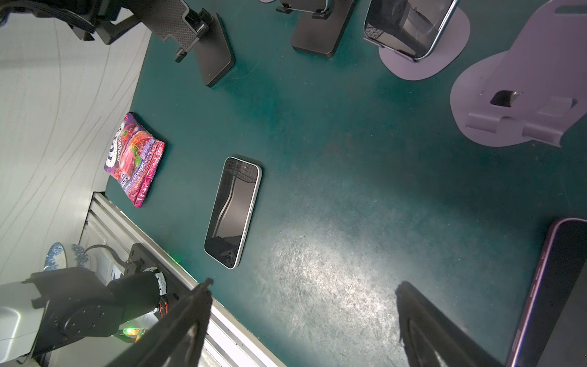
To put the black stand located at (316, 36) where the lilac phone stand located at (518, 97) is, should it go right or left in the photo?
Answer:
Right
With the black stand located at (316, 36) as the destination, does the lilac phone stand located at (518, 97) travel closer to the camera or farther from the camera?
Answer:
Farther
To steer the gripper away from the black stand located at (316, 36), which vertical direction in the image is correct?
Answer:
Down
